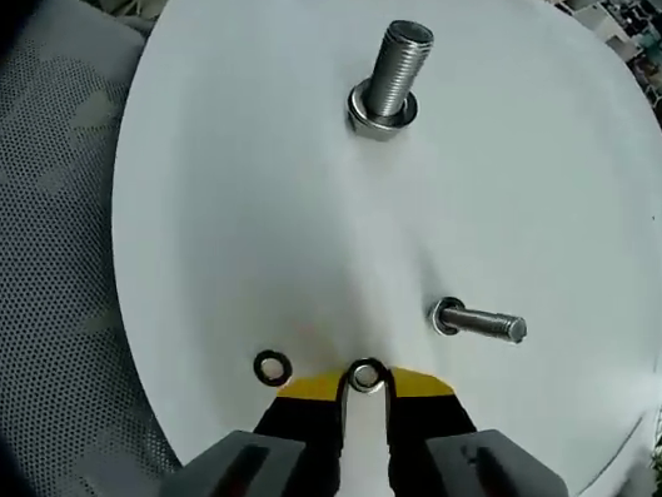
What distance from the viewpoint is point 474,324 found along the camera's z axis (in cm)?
8.9

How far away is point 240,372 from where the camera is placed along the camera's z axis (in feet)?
0.39

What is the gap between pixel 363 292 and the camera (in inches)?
4.96

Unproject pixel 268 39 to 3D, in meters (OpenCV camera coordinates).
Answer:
(-0.050, -0.152, 0.145)

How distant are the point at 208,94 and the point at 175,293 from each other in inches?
4.84

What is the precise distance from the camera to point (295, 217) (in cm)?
12.9

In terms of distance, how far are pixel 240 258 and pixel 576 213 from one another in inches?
9.45

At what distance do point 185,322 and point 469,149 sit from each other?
19.1 cm

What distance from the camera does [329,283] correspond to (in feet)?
0.41

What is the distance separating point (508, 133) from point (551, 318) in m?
0.14

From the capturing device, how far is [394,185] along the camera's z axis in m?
0.13

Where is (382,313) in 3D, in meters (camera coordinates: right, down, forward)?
(0.025, 0.032, 0.125)

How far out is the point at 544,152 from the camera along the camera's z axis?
14.5 centimetres

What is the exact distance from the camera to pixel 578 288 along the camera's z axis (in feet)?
0.44
